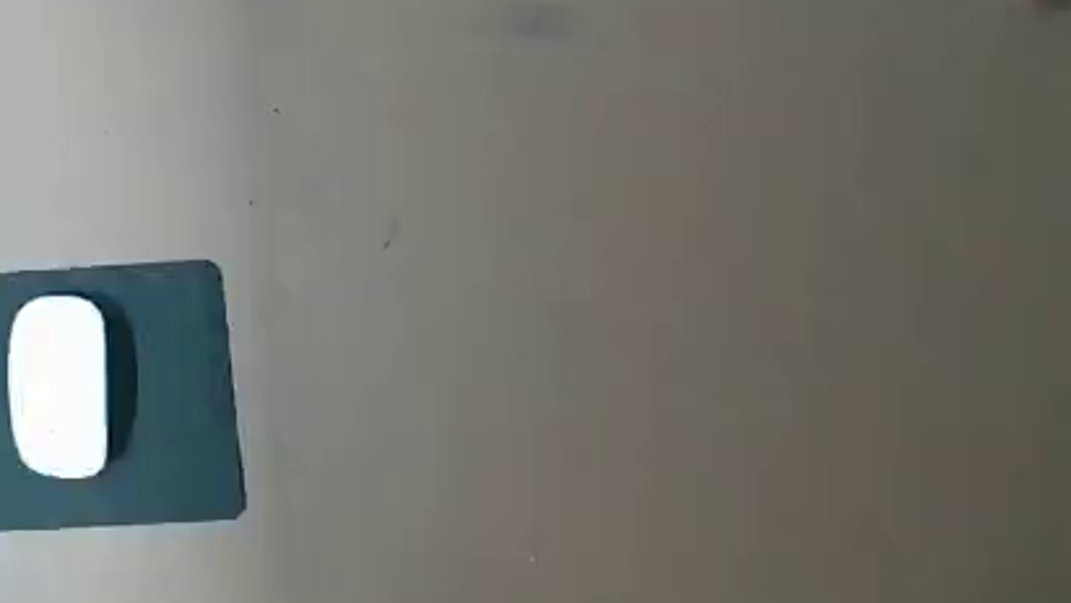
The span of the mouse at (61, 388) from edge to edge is 6.1 cm.
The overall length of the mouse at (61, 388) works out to 11.0 cm.
